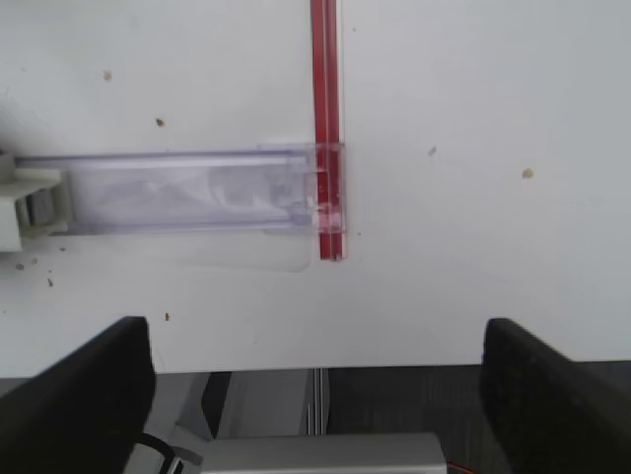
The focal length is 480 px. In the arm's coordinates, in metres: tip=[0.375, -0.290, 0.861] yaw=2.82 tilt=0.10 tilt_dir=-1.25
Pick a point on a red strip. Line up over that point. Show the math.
Red strip: at (325, 192)
Going straight down, the gripper lands at: (328, 230)
Gap right in the image ~ -0.002 m
Gap up in the image ~ 0.017 m
Image right, in the arm's axes = (cos(yaw), sin(yaw)) = (cos(2.82), sin(2.82)) = (-0.949, 0.316)
Image up, in the arm's axes = (-sin(yaw), cos(yaw)) = (-0.316, -0.949)
Move = gap right * image right + gap up * image up = -0.002 * (-0.949, 0.316) + 0.017 * (-0.316, -0.949) = (-0.003, -0.017) m
Goal = tip + move = (0.375, -0.290) + (-0.003, -0.017) = (0.372, -0.307) m
Distance to move = sqrt((-0.003)**2 + (-0.017)**2) = 0.017 m
Lined up before the move (within 0.02 m)? 0.017 < 0.02, so yes
